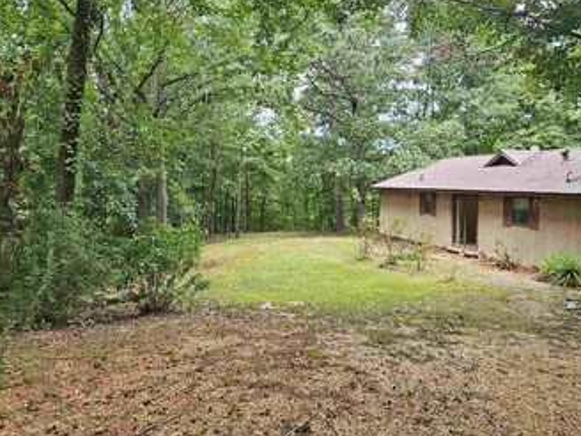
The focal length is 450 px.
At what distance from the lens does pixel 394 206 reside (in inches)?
808

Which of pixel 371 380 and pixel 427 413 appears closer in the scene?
pixel 427 413

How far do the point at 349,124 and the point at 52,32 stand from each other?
1574cm

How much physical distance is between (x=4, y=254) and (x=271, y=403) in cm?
452

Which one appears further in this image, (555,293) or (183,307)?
(555,293)

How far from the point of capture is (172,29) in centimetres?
808

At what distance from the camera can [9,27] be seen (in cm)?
715

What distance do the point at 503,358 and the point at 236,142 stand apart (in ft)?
59.8

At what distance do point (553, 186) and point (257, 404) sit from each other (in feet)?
38.1

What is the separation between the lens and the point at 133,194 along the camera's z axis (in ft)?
34.2

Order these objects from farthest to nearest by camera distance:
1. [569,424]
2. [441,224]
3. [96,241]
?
[441,224] > [96,241] > [569,424]

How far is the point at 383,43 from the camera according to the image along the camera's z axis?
20727mm

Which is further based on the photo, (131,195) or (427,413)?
(131,195)

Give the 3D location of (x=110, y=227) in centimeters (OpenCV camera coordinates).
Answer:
(-312, 14, 773)

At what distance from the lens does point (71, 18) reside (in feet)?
23.3

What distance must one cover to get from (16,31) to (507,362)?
8.51m

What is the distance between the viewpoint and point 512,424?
3.53 metres

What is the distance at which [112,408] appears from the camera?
11.7 ft

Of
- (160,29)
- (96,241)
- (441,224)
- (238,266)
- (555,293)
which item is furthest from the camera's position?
(441,224)

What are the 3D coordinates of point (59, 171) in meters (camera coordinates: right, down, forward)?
(-3.39, -0.71, 6.47)

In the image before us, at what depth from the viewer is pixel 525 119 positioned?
802 inches

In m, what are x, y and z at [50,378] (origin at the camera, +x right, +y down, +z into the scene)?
(-2.19, 1.43, 4.14)

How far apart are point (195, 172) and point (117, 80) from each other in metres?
11.7
